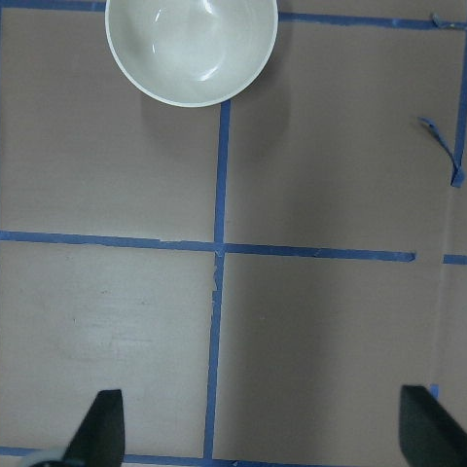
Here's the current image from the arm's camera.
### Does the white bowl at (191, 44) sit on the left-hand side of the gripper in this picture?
Yes.

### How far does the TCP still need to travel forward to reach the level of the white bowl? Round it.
32 centimetres.

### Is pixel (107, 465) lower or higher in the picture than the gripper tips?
Lower.

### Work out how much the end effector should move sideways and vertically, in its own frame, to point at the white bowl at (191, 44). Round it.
Left: 5 centimetres and up: 21 centimetres.

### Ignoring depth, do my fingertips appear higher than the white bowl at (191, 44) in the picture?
No.

